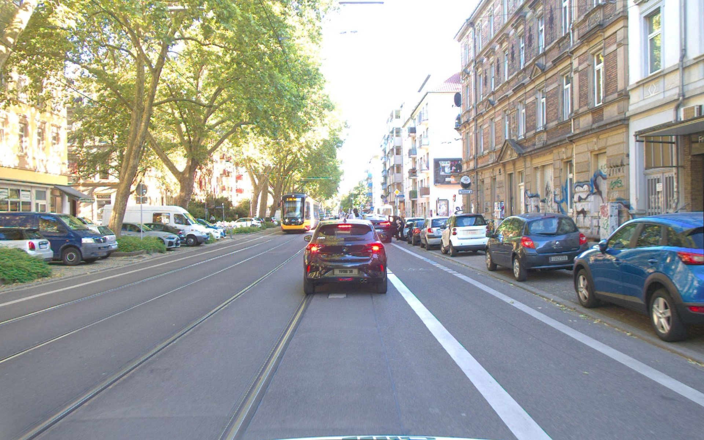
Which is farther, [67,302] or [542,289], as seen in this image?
[542,289]

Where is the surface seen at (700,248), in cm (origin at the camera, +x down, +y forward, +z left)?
(38, 721, -418)

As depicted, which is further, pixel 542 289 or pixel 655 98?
pixel 655 98

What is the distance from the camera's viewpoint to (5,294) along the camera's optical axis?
1403cm

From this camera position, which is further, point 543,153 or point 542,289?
point 543,153

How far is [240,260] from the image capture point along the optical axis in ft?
69.2

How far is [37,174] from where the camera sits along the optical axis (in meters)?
42.7

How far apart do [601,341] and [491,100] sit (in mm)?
33820

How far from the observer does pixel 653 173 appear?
791 inches

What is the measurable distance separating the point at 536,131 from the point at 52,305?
25568 mm

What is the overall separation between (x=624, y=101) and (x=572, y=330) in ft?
51.4

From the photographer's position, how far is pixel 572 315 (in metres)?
9.58

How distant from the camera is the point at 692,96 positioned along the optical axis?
1759 cm

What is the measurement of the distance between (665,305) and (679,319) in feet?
1.17

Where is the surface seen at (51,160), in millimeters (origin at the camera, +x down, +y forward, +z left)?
(-4052, 44741, 23156)

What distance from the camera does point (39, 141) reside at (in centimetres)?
4291

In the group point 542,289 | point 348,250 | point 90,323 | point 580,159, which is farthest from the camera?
point 580,159

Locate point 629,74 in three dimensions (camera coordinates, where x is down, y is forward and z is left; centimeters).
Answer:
(-484, 2124, -974)

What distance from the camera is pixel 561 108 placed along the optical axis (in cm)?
2773

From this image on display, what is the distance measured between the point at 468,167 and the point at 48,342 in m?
41.7

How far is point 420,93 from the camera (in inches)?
3086

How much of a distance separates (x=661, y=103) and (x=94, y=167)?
49.0 metres

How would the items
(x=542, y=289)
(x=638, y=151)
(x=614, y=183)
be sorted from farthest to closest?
(x=614, y=183), (x=638, y=151), (x=542, y=289)
